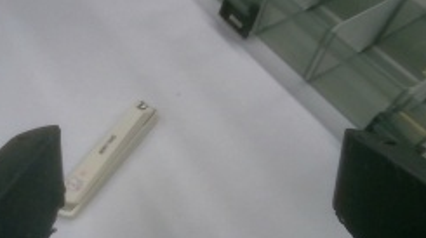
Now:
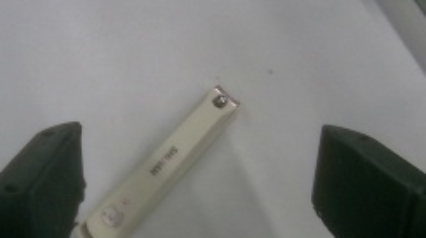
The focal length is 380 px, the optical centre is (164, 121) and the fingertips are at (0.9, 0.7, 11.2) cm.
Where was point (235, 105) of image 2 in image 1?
[153, 110]
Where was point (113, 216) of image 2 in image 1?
[75, 183]
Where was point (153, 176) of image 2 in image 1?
[100, 155]
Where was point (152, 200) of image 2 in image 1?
[101, 171]
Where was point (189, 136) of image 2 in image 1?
[123, 128]
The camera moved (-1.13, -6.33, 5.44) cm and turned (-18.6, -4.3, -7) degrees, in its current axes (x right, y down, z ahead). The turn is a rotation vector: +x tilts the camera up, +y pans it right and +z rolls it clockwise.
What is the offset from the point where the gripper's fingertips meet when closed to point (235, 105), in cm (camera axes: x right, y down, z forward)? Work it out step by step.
Match in image 1: (153, 110)
Lens distortion: small
Corrected for the turn = (153, 110) rotated by (18.6, 4.3, 7) degrees = (191, -19)
Disparity in y = -19 - 105 = -124 px
Pixels from centre = -19 - 121 = -140 px
Depth = (focal length * move down - pixels from centre * move ahead) / disparity = (380 * (-6.33) - (-140) * 5.44) / (-124) = (-2405.4 - (-761.6)) / (-124) = -1643.8 / (-124) = 13.3 cm
Right of the camera = (x - centre x) * depth / focal length = (235 - 164) * 13.3 / 380 = 2.5 cm
Down from the camera = (y - centre y) * depth / focal length = (105 - 121) * 13.3 / 380 = -0.6 cm
From the fingertips = (right, down, depth) - fingertips = (2.5, -0.6, 13.3) - (0.9, 0.7, 11.2) = (1.6, -1.3, 2.1) cm
Between the fingers? no
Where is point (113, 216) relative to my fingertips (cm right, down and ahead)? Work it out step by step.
Match in image 1: (75, 183)
Lens distortion: small
Corrected for the turn = (75, 183) rotated by (18.6, 4.3, 7) degrees = (105, 49)
Disparity in y = 49 - 216 = -167 px
Pixels from centre = 49 - 121 = -72 px
Depth = (focal length * move down - pixels from centre * move ahead) / disparity = (380 * (-6.33) - (-72) * 5.44) / (-167) = (-2405.4 - (-391.68)) / (-167) = -2013.72 / (-167) = 12.1 cm
Right of the camera = (x - centre x) * depth / focal length = (113 - 164) * 12.1 / 380 = -1.6 cm
Down from the camera = (y - centre y) * depth / focal length = (216 - 121) * 12.1 / 380 = 3.0 cm
From the fingertips = (right, down, depth) - fingertips = (-1.6, 3.0, 12.1) - (0.9, 0.7, 11.2) = (-2.5, 2.3, 0.9) cm
Between the fingers? no
